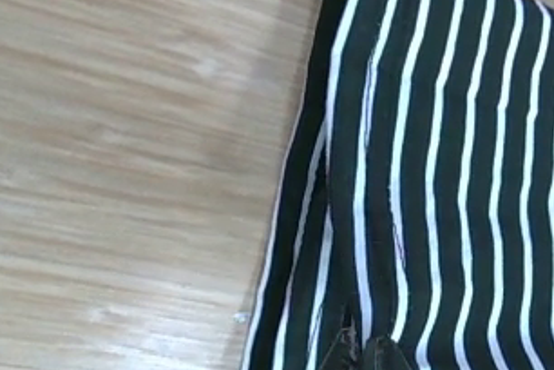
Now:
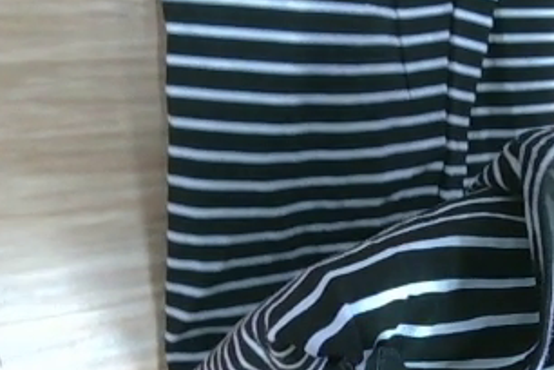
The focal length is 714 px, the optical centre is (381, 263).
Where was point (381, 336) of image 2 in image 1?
moved
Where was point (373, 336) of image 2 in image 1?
moved
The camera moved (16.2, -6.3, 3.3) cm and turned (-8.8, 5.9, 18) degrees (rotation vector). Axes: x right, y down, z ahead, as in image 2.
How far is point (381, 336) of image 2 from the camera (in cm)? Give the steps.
Match in image 1: it moved, so can't triangulate
Depth by eye ≈ 16.0 cm
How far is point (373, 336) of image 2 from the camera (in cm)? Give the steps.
Match in image 1: it moved, so can't triangulate
Depth by eye ≈ 15.9 cm
